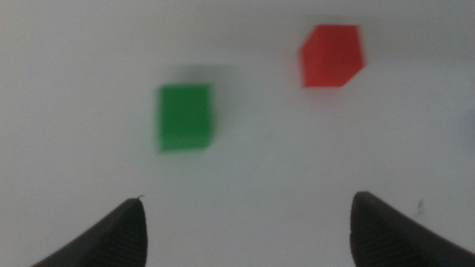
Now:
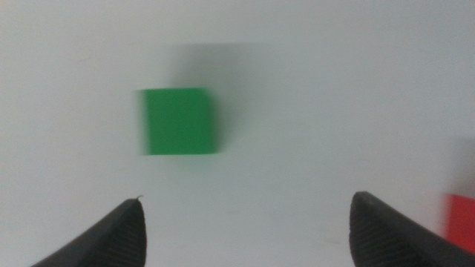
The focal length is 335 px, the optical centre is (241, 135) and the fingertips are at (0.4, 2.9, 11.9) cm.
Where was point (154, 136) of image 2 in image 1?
[167, 127]
